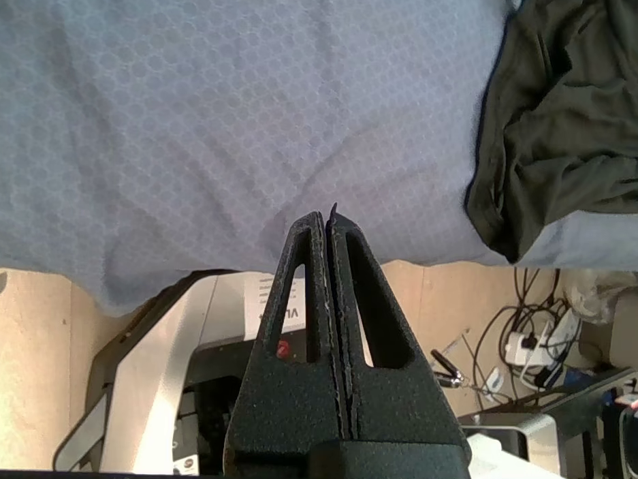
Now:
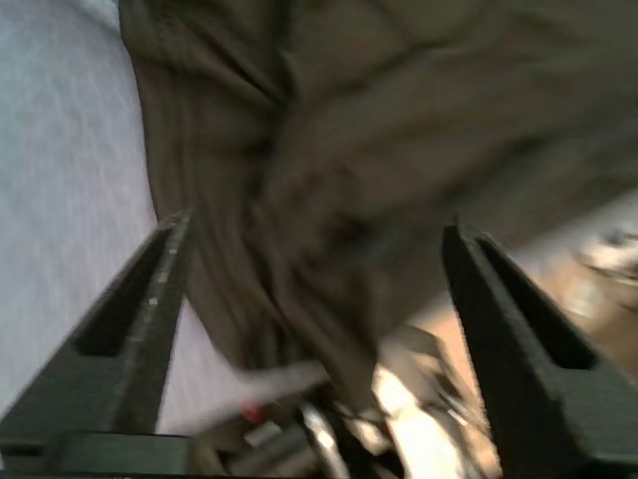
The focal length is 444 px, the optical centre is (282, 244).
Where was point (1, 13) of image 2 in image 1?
out of view
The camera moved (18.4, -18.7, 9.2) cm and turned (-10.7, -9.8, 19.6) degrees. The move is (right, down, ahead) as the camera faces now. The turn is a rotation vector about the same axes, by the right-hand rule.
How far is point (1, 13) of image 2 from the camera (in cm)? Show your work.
In image 1: out of view, so can't triangulate
Estimated depth ≈ 14.9 cm
